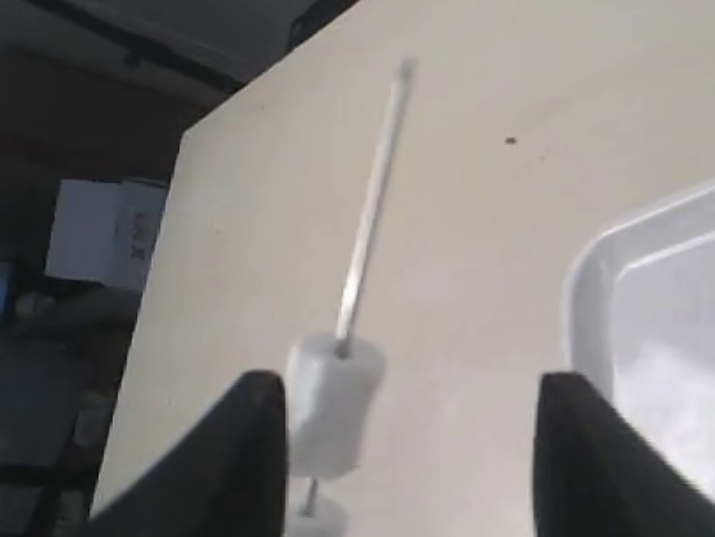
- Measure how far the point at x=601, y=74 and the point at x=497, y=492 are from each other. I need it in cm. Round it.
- roughly 20 centimetres
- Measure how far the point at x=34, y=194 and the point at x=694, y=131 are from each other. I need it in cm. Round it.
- roughly 194 centimetres
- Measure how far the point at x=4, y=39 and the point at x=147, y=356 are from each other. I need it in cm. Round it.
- roughly 132 centimetres
